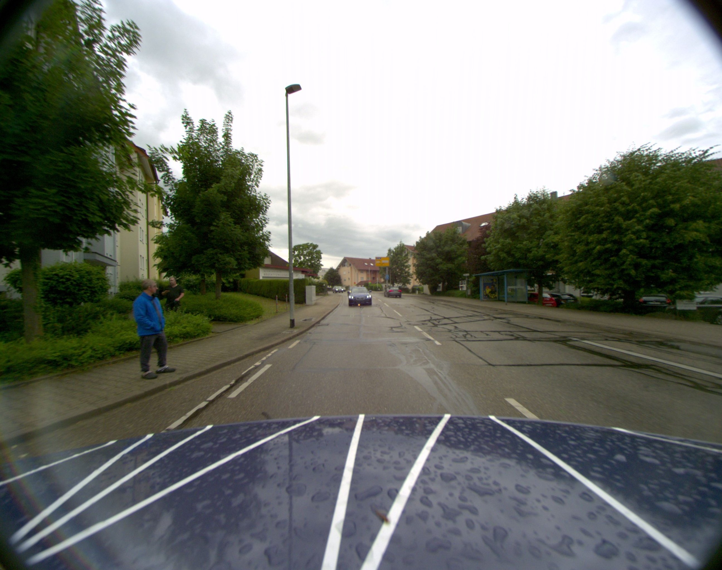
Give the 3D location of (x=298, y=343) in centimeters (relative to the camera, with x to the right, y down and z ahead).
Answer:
(-192, 167, 760)

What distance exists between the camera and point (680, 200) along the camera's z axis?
10818 millimetres

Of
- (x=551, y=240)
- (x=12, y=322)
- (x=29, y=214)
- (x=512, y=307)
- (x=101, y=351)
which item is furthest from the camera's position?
(x=512, y=307)

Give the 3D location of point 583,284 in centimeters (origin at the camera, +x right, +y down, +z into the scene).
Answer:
(1102, -19, 1263)

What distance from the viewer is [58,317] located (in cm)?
629

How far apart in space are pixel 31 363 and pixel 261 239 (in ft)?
26.2

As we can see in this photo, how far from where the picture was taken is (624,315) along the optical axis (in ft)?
39.7

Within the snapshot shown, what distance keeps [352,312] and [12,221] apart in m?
12.8

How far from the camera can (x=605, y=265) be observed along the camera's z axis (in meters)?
11.5

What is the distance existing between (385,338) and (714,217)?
1280 centimetres

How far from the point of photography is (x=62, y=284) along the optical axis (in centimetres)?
697

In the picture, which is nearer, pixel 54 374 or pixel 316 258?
pixel 54 374

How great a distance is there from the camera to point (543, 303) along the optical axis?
1826cm

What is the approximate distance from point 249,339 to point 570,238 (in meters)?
15.2

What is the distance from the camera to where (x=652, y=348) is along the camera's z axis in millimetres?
7206

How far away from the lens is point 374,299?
34.7 metres

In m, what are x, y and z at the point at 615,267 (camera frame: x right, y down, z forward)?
(10.69, -0.84, 10.70)

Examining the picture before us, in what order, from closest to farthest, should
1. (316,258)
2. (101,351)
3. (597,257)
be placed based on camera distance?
(101,351) → (597,257) → (316,258)

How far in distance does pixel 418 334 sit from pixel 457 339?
1416 millimetres

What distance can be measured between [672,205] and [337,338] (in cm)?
1356

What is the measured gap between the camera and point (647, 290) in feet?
35.4

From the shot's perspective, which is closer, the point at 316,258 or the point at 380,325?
the point at 380,325

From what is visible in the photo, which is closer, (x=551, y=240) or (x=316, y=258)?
(x=551, y=240)
